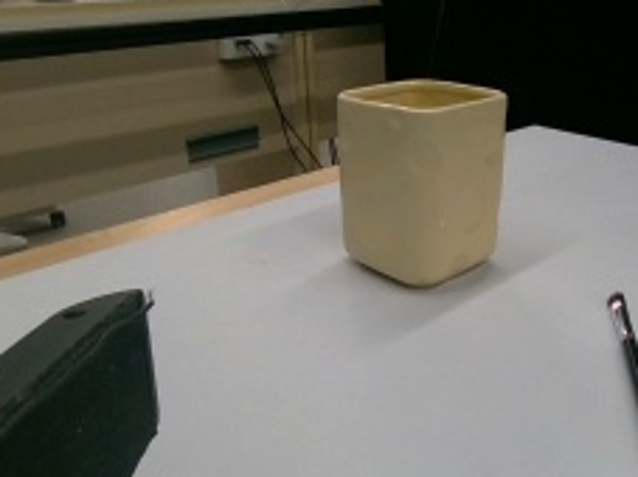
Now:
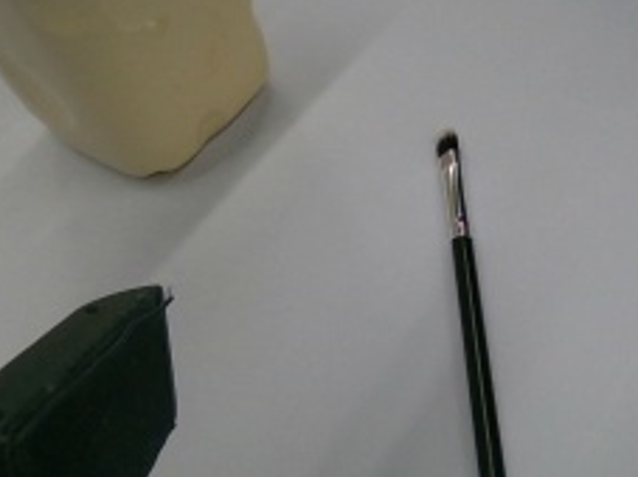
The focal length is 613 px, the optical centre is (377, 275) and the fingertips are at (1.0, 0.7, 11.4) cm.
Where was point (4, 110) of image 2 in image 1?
[321, 244]
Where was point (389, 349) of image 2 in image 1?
[577, 388]
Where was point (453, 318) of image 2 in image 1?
[624, 379]
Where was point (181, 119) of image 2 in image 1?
[447, 250]
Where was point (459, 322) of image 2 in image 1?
[629, 381]
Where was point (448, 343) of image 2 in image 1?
[621, 392]
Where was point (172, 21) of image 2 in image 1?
[467, 186]
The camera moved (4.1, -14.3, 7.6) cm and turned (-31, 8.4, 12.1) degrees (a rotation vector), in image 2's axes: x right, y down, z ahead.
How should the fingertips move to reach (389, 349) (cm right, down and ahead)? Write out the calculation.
Same point in image 1: (577, 388)
Lens distortion: small
With the camera's turn undone = (577, 388) rotated by (31, -8.4, -12.1) degrees = (473, 11)
Shift in y = 11 - 349 = -338 px
Pixels from centre = 11 - 275 = -264 px
Depth = (focal length × move down - pixels from centre × move ahead) / shift = (613 × (-14.3) - (-264) × 7.6) / (-338) = (-8765.9 - (-2006.4)) / (-338) = -6759.5 / (-338) = 20.0 cm
Right of the camera = (x - centre x) × depth / focal length = (389 - 377) × 20.0 / 613 = 0.4 cm
Down from the camera = (y - centre y) × depth / focal length = (349 - 275) × 20.0 / 613 = 2.4 cm
Offset = (right, down, depth) - fingertips = (0.4, 2.4, 20.0) - (1.0, 0.7, 11.4) = (-0.6, 1.7, 8.6) cm
Would the fingertips close on that exact spot? no
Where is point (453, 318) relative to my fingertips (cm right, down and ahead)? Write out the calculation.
Same point in image 1: (624, 379)
Lens distortion: small
With the camera's turn undone = (624, 379) rotated by (31, -8.4, -12.1) degrees = (518, -8)
Shift in y = -8 - 318 = -326 px
Pixels from centre = -8 - 275 = -283 px
Depth = (focal length × move down - pixels from centre × move ahead) / shift = (613 × (-14.3) - (-283) × 7.6) / (-326) = (-8765.9 - (-2150.8)) / (-326) = -6615.1 / (-326) = 20.3 cm
Right of the camera = (x - centre x) × depth / focal length = (453 - 377) × 20.3 / 613 = 2.5 cm
Down from the camera = (y - centre y) × depth / focal length = (318 - 275) × 20.3 / 613 = 1.4 cm
Offset = (right, down, depth) - fingertips = (2.5, 1.4, 20.3) - (1.0, 0.7, 11.4) = (1.5, 0.7, 8.9) cm
Would the fingertips close on that exact spot? no
